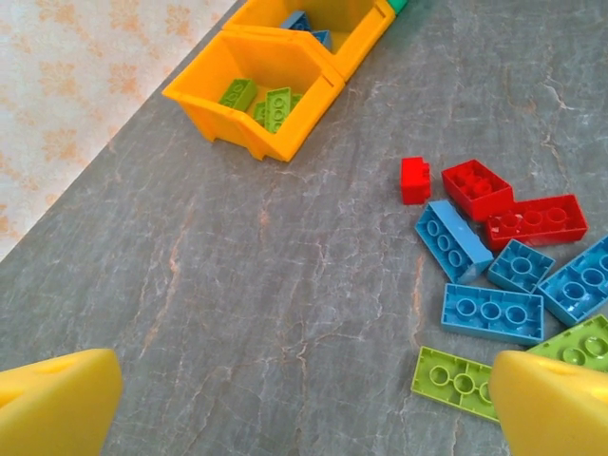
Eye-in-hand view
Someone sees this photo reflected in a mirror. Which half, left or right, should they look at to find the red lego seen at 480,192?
left
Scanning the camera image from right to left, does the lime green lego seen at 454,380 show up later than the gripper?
no
